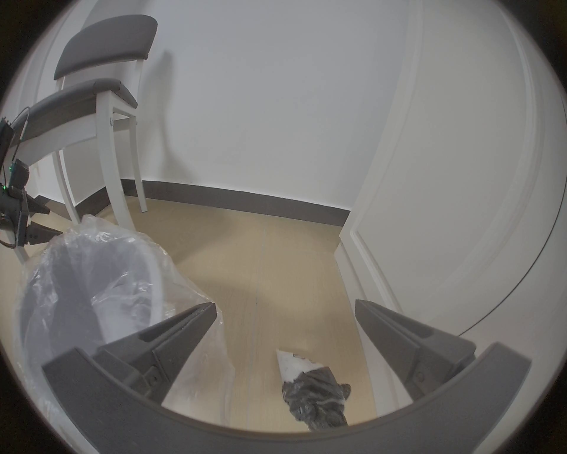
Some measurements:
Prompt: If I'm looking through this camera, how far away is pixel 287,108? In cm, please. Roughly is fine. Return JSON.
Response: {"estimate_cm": 44}

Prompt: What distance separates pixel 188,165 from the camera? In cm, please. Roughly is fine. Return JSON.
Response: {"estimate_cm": 54}

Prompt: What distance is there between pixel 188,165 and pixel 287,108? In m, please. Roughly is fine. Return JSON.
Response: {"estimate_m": 0.44}

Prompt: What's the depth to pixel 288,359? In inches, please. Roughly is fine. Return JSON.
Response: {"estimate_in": 9}

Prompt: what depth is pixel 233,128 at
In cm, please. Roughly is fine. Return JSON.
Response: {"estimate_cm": 48}

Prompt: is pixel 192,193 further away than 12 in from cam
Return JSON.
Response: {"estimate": true}

